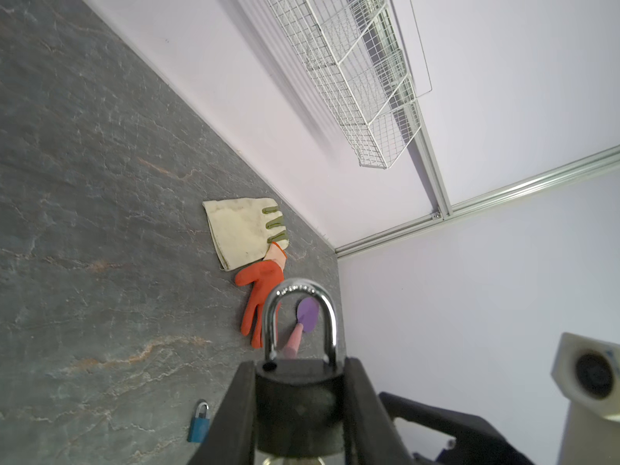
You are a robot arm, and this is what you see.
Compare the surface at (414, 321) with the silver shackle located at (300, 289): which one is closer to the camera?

the silver shackle located at (300, 289)

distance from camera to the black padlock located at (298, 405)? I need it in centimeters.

7.7 cm

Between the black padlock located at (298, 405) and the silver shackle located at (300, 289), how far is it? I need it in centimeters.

3.2 cm

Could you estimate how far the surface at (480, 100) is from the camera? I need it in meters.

0.589 m

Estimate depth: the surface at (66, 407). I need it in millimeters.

239 mm

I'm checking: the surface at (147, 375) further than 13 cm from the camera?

yes

